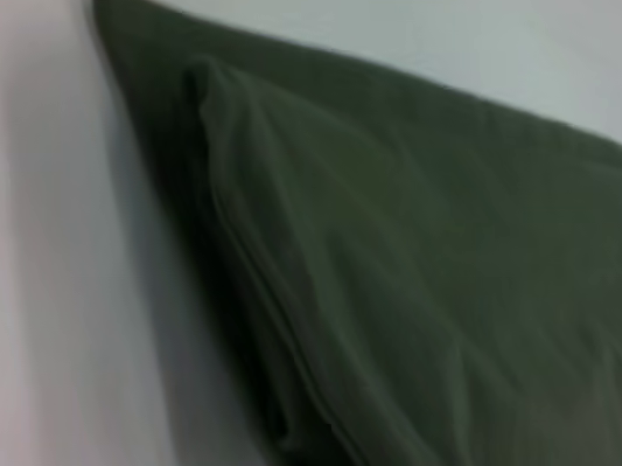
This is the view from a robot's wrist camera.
> Taking pixel (29, 139) as the reference, how far behind it is pixel (327, 70) in depth?
About 12.2 centimeters
> Measure the straight-line distance from pixel (306, 81) to pixel (330, 22).
About 5.0 centimeters
> Depth check: is pixel (306, 81) in front of pixel (134, 331) from the camera's point of view? Write 1 for yes and 0 for no.
0
> Give the depth of pixel (50, 176) relative to the camera.
About 22.1 centimeters
> Quick one: pixel (330, 22) nearer the lens than pixel (542, 58)? Write 1 for yes and 0 for no.
1
